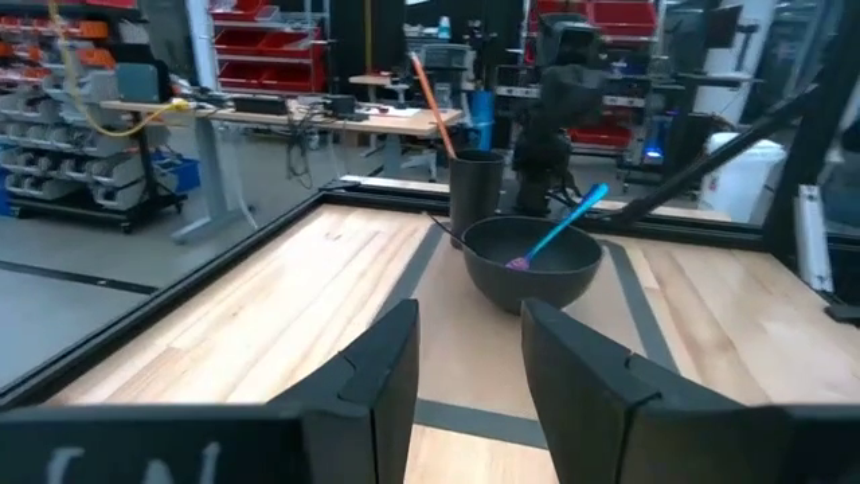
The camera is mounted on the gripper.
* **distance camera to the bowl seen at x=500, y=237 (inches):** 20.9
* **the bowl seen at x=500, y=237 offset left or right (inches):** 2.7 right
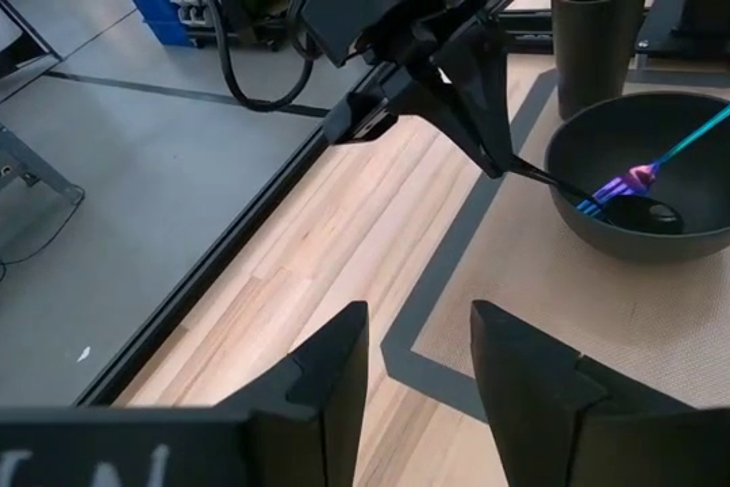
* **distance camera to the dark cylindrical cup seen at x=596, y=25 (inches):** 14.2
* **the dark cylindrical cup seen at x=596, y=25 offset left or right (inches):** 6.6 right
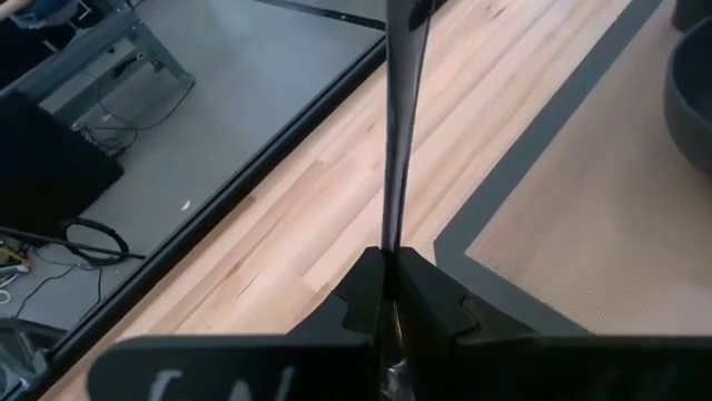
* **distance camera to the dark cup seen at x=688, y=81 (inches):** 9.8
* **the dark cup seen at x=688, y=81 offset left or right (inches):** 8.6 right
